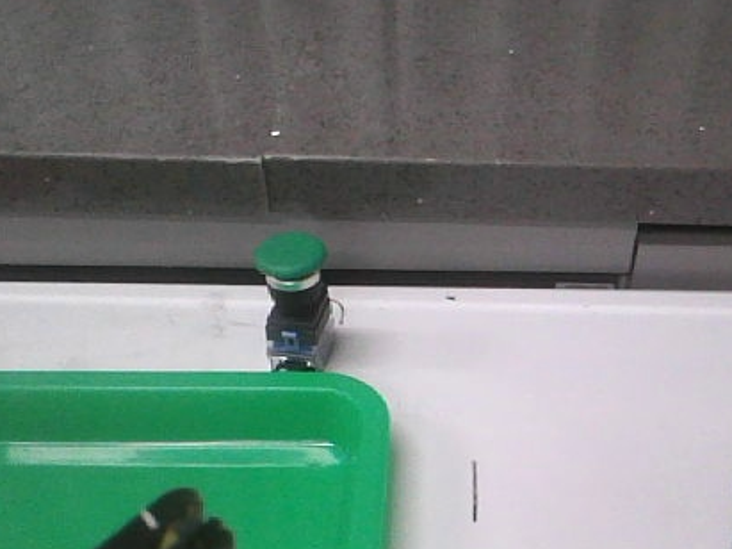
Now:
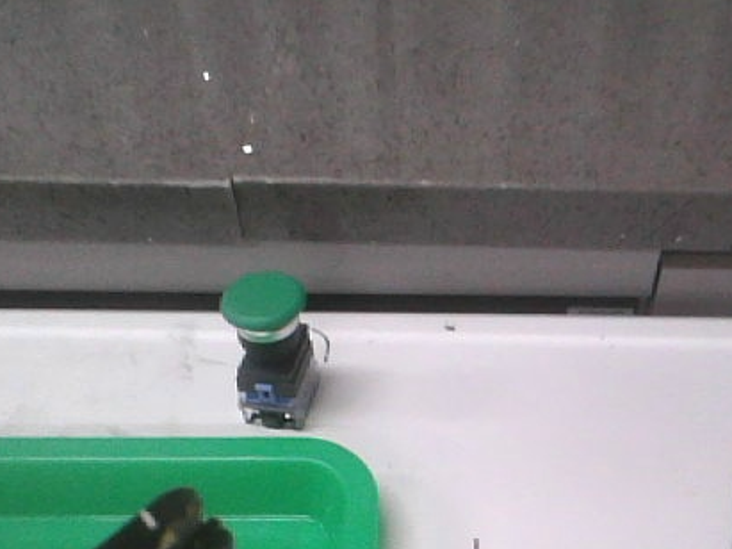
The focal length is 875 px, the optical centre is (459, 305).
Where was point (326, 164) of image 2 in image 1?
[344, 146]
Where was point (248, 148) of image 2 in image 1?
[276, 133]
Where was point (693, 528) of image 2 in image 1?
[665, 454]
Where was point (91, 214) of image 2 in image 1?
[138, 189]
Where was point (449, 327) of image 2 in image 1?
[450, 297]
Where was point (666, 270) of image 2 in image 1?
[643, 244]
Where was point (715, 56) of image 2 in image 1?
[686, 62]
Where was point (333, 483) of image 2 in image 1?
[351, 410]
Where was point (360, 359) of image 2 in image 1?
[372, 323]
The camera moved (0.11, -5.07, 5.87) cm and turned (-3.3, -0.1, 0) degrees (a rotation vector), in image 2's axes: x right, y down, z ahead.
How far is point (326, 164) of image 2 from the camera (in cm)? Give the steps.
Match in image 1: (344, 146)
Lens distortion: small
Without the rotation = (344, 146) rotated by (3.3, 0.1, 0) degrees = (344, 93)
Parallax in y = 93 - 164 = -71 px
Pixels from centre = 93 - 305 = -212 px
Depth = (focal length · move down - pixels from centre · move ahead) / parallax = (875 · (-5.07) - (-212) · 5.87) / (-71) = (-4436.25 - (-1244.44)) / (-71) = -3191.81 / (-71) = 45.0 cm
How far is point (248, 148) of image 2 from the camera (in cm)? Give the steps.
Match in image 1: (276, 133)
Lens distortion: small
Without the rotation = (276, 133) rotated by (3.3, 0.1, 0) degrees = (275, 80)
Parallax in y = 80 - 148 = -68 px
Pixels from centre = 80 - 305 = -225 px
Depth = (focal length · move down - pixels from centre · move ahead) / parallax = (875 · (-5.07) - (-225) · 5.87) / (-68) = (-4436.25 - (-1320.75)) / (-68) = -3115.5 / (-68) = 45.8 cm
